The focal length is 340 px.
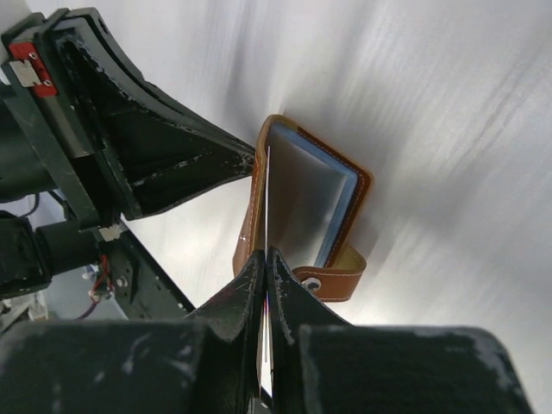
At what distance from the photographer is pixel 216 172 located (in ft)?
0.673

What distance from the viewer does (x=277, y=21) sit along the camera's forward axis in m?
0.189

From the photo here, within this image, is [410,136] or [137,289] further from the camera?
[137,289]

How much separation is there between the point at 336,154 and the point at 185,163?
0.279ft

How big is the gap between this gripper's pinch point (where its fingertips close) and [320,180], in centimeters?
5.0

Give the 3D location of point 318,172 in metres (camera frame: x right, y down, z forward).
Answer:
(0.022, -0.019, 0.173)

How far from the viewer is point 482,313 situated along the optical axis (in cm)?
15.1

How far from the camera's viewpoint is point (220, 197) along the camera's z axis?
26.1 cm

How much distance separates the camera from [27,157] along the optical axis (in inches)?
6.13

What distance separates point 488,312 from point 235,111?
183 mm

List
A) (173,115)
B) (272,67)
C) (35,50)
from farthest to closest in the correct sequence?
(272,67) > (173,115) > (35,50)

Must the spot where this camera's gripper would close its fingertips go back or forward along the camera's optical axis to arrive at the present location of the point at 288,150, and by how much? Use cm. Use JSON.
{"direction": "forward", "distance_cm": 3.0}

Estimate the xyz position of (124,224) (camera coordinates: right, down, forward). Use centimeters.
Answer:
(-18.0, 1.8, 40.1)

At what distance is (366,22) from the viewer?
15.7 centimetres

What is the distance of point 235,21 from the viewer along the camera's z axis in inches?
8.24

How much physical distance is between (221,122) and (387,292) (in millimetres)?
157

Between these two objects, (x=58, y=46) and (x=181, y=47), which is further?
(x=181, y=47)

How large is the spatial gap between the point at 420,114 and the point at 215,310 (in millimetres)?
125

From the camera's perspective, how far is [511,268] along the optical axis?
5.50 inches

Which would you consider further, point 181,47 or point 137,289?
point 137,289

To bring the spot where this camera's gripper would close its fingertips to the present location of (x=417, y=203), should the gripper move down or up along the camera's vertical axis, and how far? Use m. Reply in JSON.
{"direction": "up", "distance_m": 0.023}

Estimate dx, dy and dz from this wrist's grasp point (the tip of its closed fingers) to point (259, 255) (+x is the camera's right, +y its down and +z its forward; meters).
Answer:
(-0.003, -0.002, -0.016)

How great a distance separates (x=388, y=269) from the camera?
0.584 feet

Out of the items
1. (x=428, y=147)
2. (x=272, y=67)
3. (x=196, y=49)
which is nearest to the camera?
(x=428, y=147)

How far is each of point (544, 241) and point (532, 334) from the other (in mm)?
41

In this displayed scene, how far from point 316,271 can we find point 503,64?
0.112 metres

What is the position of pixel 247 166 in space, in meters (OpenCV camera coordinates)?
(-0.018, -0.027, 0.211)
